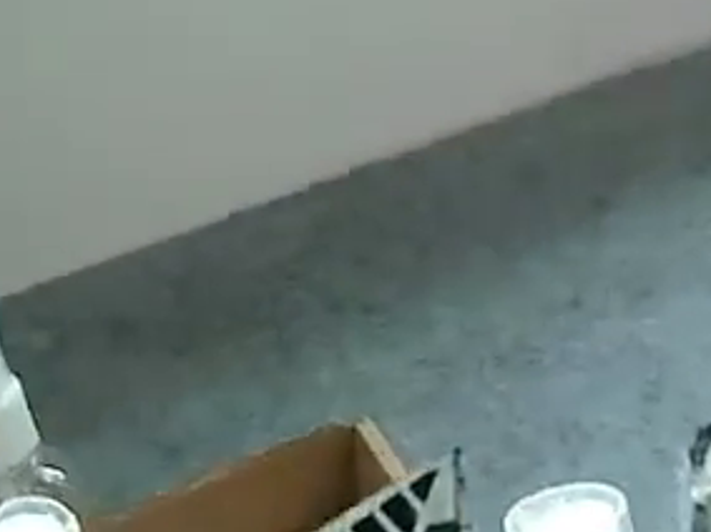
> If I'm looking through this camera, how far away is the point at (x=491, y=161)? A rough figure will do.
58cm
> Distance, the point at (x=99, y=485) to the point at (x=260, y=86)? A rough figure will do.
20cm
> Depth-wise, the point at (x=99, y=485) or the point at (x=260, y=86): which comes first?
the point at (x=99, y=485)
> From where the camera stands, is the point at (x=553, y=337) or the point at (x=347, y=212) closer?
the point at (x=553, y=337)
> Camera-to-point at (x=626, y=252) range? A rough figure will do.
51cm
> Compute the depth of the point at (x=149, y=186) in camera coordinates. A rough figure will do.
53cm
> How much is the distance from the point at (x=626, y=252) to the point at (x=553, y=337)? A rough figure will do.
7cm
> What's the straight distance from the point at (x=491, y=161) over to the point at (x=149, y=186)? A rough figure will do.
17cm
